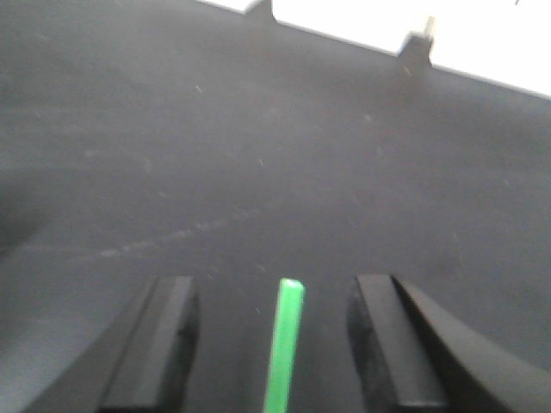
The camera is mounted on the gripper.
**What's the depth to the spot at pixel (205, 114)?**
12.7 inches.

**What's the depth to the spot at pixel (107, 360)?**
3.5 inches.

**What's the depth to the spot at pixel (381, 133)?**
12.4 inches.

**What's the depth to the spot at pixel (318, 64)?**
14.8 inches.

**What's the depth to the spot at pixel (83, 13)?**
16.7 inches.

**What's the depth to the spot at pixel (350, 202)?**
10.6 inches.

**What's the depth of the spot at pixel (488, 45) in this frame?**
13.1 inches.

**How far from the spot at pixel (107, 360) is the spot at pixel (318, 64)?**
13.1 inches.

